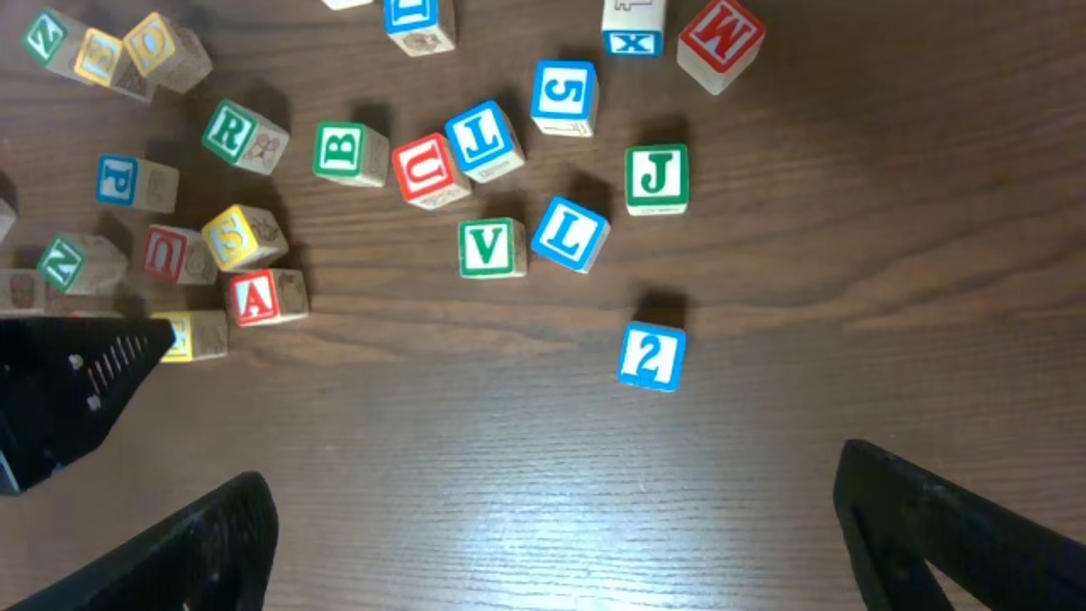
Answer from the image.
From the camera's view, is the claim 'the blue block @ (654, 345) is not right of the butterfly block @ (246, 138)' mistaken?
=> yes
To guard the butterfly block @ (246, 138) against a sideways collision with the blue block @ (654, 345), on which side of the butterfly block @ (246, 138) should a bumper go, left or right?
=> right
